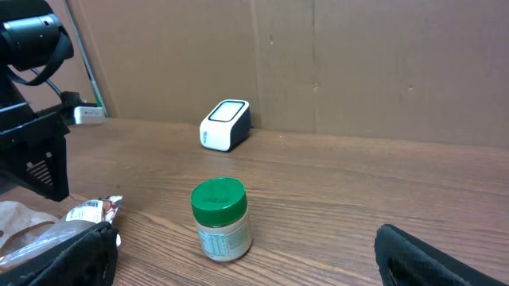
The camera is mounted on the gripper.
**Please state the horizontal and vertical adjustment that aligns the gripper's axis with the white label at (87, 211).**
22.3 cm left; 15.8 cm down

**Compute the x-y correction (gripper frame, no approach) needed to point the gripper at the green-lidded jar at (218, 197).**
4.1 cm left; 11.3 cm down

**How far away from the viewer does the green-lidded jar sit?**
30.1 cm

